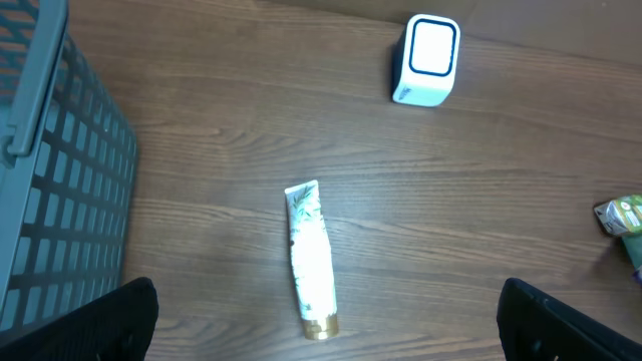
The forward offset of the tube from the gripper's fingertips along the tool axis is 284 mm.
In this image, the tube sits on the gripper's left.
